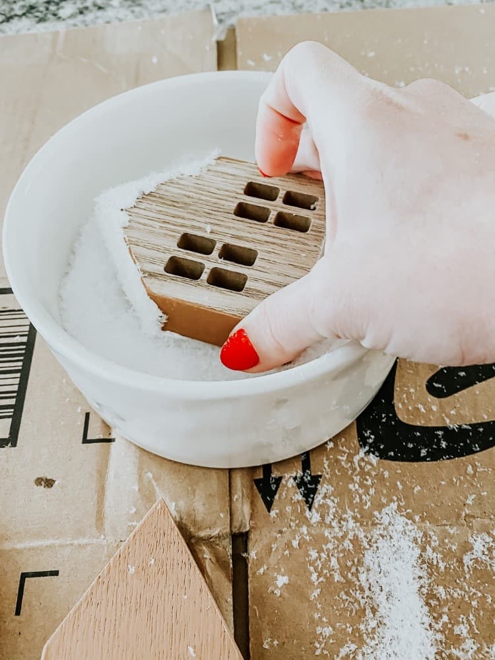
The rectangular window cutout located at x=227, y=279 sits 343 mm from the camera.
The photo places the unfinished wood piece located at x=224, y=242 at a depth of 347 mm.
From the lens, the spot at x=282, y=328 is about 302 mm away.
